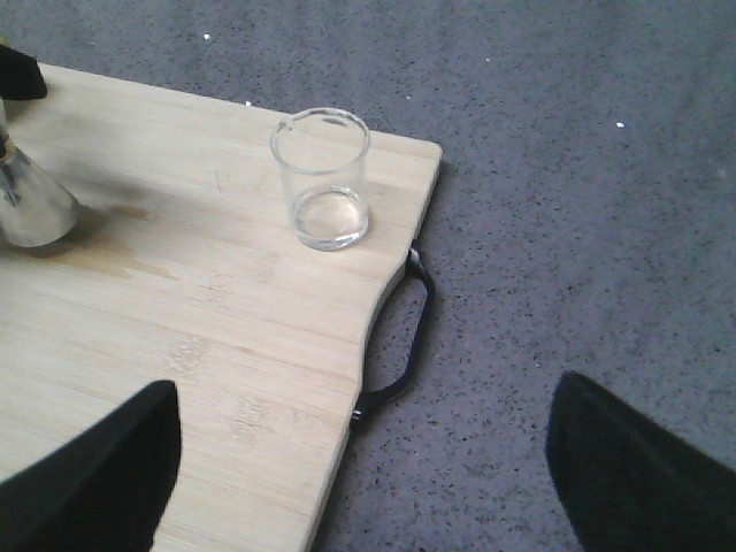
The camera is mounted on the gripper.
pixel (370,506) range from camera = 24 centimetres
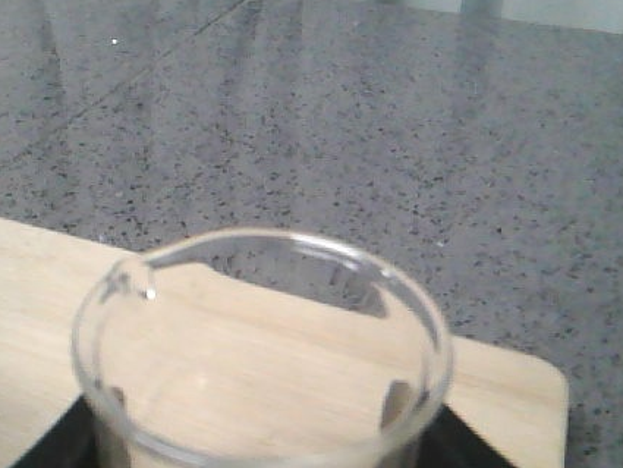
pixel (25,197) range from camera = 27 centimetres
